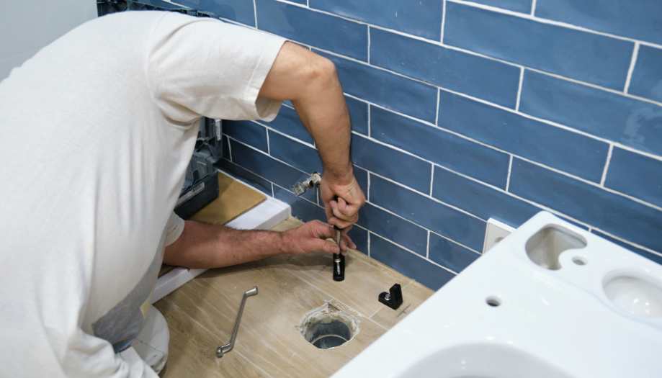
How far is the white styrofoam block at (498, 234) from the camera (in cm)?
116.9
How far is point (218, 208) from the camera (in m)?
1.628
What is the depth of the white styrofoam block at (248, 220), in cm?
156.9
